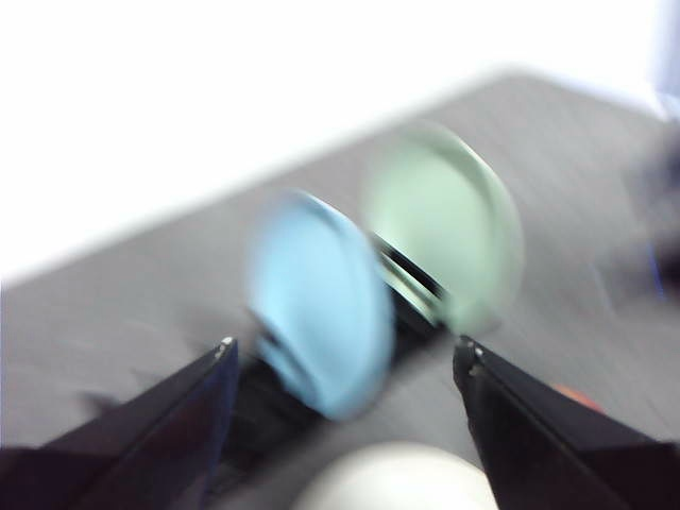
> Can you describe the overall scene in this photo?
A blurry view from a gripper shows a light blue plate and a pale green plate standing on edge in a dark holder on a grey surface. A rounded white object sits at the bottom between two dark gripper fingers. The area beyond the grey surface is bright white.
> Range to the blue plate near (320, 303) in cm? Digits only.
51.0
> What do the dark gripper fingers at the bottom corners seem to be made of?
Black plastic or rubber
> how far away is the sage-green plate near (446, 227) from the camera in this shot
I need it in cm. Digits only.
54.6
